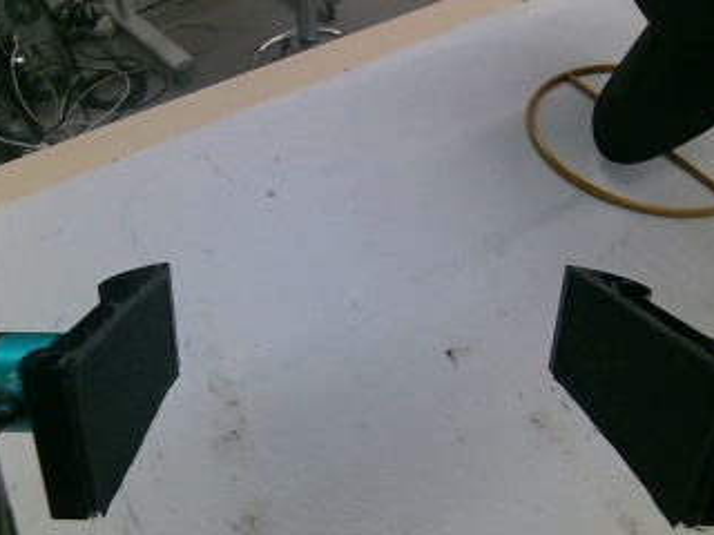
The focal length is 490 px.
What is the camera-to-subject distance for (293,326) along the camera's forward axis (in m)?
0.263

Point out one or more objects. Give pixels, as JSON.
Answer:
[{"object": "ring", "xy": [625, 206]}]

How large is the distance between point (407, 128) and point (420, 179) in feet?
0.174

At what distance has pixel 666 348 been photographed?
0.242 feet

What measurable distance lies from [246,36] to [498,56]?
1.393 meters

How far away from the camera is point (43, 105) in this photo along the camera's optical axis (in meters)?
1.300

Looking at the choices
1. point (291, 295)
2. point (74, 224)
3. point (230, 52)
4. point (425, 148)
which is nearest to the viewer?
point (291, 295)

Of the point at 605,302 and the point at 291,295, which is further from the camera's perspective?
the point at 291,295

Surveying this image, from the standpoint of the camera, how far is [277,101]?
0.377 m

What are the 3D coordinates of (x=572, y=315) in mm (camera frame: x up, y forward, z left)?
(-9, 99, -42)

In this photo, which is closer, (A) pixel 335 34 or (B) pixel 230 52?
(A) pixel 335 34

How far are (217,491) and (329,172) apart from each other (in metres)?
0.209

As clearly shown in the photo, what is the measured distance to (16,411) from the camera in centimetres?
6.7

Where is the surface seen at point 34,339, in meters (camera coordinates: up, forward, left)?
(-0.012, 0.074, 0.053)

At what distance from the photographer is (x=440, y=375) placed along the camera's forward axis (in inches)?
9.84

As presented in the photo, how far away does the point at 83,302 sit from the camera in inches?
10.55

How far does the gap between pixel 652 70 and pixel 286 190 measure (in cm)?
21.9

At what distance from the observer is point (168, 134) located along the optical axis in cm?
37.2
